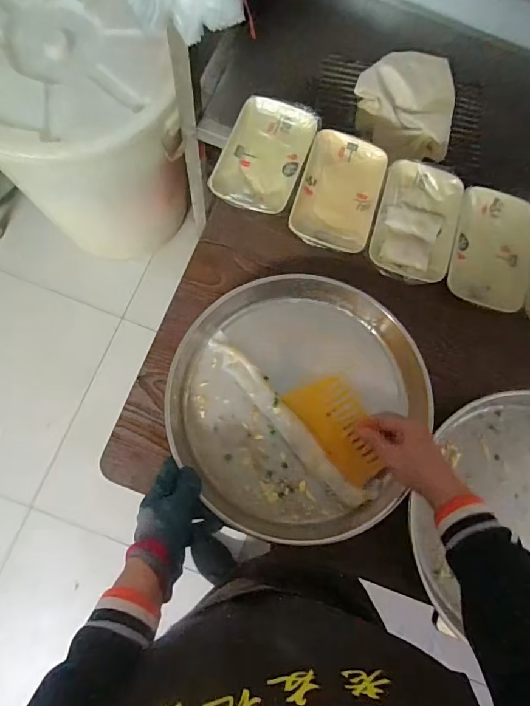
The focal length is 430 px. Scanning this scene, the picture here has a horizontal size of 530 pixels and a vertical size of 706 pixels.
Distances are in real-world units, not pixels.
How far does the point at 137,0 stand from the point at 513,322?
67.5cm

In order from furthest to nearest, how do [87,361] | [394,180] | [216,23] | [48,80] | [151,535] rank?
[87,361]
[48,80]
[394,180]
[216,23]
[151,535]

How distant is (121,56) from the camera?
85.1cm

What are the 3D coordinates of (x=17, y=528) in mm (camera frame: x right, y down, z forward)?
(-704, 500, 1215)

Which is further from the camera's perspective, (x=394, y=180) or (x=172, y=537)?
(x=394, y=180)

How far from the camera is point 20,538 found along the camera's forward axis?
1211 millimetres

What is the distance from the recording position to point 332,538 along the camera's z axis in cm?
56.4

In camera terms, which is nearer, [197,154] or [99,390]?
[197,154]

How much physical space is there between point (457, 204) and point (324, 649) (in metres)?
0.619

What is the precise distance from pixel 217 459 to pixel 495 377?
17.23 inches

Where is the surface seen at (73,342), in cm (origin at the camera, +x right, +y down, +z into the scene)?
(-59.1, -3.3, 131.5)

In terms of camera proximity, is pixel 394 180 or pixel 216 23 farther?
pixel 394 180

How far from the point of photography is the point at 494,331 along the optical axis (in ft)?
2.120

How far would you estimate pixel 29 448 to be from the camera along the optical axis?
1296 millimetres

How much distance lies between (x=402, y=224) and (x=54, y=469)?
116.4 centimetres

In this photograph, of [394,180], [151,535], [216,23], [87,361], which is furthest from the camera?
[87,361]

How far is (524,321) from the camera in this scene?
0.629m

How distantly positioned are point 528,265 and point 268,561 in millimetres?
579

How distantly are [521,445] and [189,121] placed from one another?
2.671 feet

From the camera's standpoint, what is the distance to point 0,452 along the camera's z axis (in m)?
1.304

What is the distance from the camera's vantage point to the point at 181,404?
1.913 feet

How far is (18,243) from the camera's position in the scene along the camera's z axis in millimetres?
1351

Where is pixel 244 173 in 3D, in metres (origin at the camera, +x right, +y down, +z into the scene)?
(-0.032, -0.277, 0.657)
